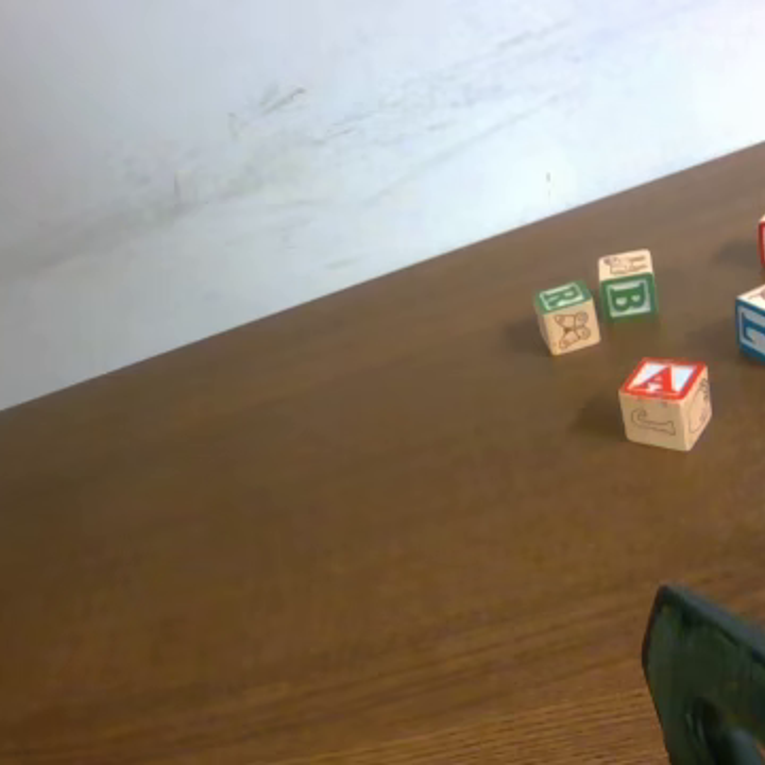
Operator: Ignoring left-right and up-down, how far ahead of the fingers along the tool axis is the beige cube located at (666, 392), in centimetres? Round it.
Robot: About 21 cm.
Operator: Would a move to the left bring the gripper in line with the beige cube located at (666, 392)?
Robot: No.
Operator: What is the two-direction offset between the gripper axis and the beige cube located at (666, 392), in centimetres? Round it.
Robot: 16 cm right and 7 cm down.
